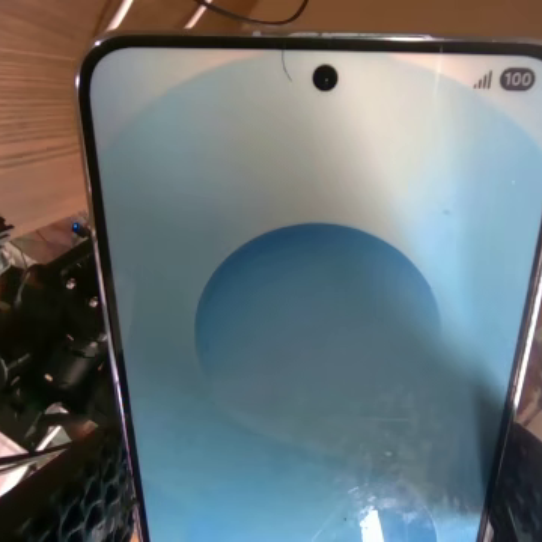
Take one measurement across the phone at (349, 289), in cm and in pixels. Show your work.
Real span ≈ 7.1 cm
Opposite edges: (103, 289), (539, 289)
Apparent span = 539 - 103 = 436 px
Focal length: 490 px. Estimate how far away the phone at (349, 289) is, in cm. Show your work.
Depth = focal length · real span / apparent span = 490 · 7.1 / 436 = 8.0 cm
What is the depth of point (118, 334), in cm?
8.3
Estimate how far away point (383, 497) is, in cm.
9.3
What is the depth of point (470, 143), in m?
0.071
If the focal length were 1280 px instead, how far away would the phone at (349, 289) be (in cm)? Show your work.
Depth = focal length · real span / apparent span = 1280 · 7.1 / 436 = 20.8 cm
